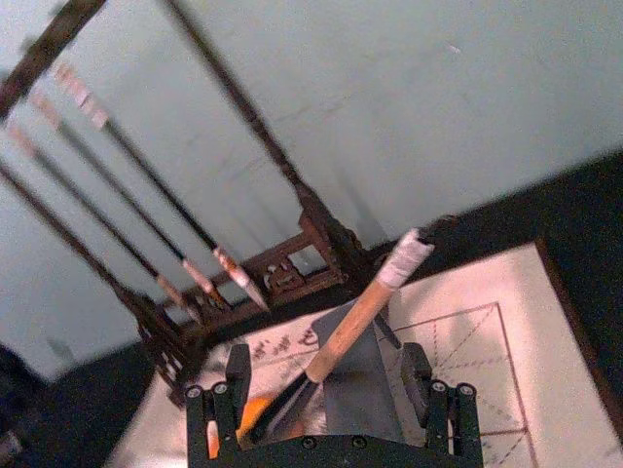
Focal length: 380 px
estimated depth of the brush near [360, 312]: 21.4 centimeters.
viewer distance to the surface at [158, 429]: 43.1 centimeters.
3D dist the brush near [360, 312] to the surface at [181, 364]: 31.6 centimeters.
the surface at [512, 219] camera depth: 35.6 centimeters.
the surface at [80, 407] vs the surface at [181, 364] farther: The surface at [80, 407].
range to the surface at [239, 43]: 36.6 centimeters.
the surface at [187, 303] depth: 39.9 centimeters.
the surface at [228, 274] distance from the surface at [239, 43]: 22.2 centimeters.
